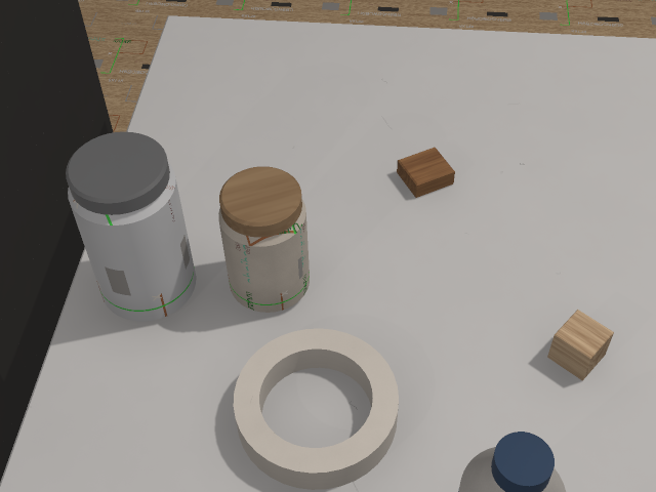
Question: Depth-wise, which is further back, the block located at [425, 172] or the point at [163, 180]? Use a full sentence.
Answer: Of the block located at [425, 172] and the point at [163, 180], the more distant from the viewpoint is the block located at [425, 172].

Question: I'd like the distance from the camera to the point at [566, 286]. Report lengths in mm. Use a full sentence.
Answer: Seen from the camera, the point at [566, 286] lies at a depth of 692 mm.

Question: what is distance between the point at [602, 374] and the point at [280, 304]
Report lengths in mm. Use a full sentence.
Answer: The vector from the point at [602, 374] to the point at [280, 304] has a length of 236 mm.

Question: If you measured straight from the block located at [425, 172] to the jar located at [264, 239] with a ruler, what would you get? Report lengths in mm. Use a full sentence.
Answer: The jar located at [264, 239] lies at a distance from the block located at [425, 172] of about 191 mm.

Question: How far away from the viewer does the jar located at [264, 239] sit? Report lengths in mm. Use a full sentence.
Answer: The camera is separated from the jar located at [264, 239] by 616 mm.

